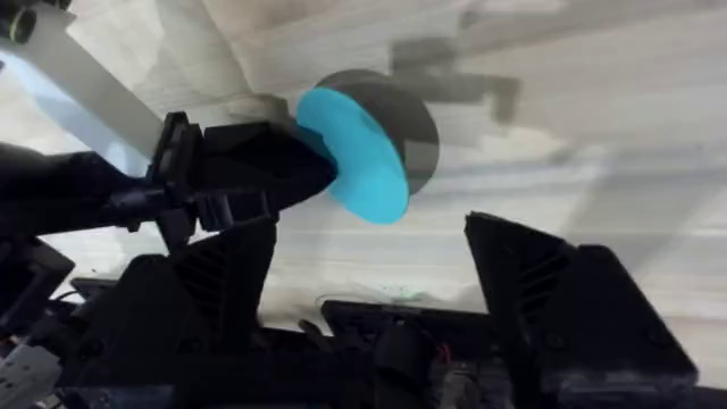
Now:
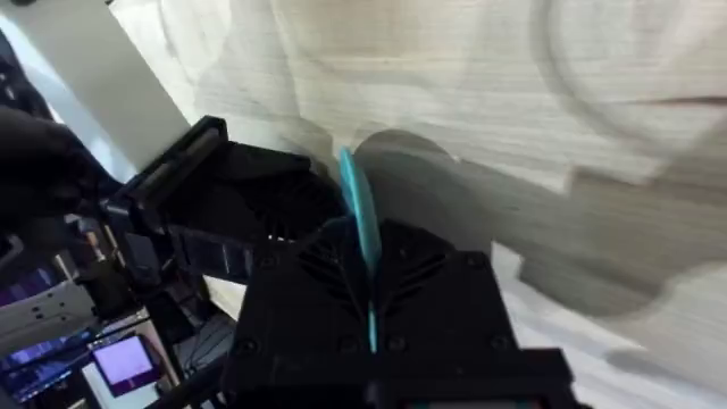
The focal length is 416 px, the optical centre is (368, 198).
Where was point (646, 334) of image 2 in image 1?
[533, 141]
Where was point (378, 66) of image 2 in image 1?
[311, 25]
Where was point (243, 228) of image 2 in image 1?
[249, 174]
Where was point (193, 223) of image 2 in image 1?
[208, 181]
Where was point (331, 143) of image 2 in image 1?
[283, 102]
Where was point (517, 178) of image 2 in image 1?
[432, 72]
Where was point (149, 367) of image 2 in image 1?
out of view
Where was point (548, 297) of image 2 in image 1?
[472, 146]
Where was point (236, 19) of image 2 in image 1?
[164, 23]
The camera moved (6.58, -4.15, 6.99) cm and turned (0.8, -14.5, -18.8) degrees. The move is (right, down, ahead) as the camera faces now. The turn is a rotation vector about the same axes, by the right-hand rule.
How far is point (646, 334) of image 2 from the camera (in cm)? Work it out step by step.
Match in image 1: (533, 141)
Lens distortion: small
Without the rotation = (533, 141) rotated by (-0.8, 14.5, 18.8) degrees = (680, 222)
Disparity in y = 222 − 334 = -112 px
Pixels from centre = 222 − 198 = 24 px
Depth = (focal length × move down − pixels from centre × move ahead) / disparity = (416 × (-4.15) − 24 × 6.99) / (-112) = (-1726.4 − 167.76) / (-112) = -1894.16 / (-112) = 16.9 cm
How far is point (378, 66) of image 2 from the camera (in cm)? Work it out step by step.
Match in image 1: (311, 25)
Lens distortion: small
Without the rotation = (311, 25) rotated by (-0.8, 14.5, 18.8) degrees = (474, 37)
Disparity in x = 474 − 378 = 96 px
Pixels from centre = 474 − 368 = 106 px
Depth = (focal length × move right − pixels from centre × move ahead) / disparity = (416 × 6.58 − 106 × 6.99) / 96 = (2737.28 − 740.94) / 96 = 1996.34 / 96 = 20.8 cm
